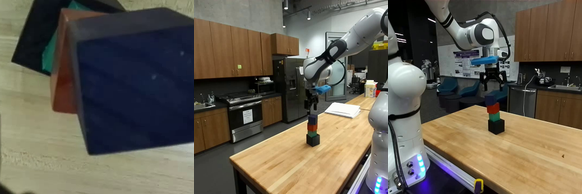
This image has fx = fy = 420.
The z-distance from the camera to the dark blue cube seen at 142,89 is 17.5 cm.
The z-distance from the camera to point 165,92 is 17.6 cm.
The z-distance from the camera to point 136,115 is 17.8 cm.
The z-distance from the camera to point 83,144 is 41.9 cm.
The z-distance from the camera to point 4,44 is 37.7 cm.
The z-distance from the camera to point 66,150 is 42.0 cm.
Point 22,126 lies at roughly 40.8 cm from the camera.
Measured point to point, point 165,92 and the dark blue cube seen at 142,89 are 0.9 cm apart.
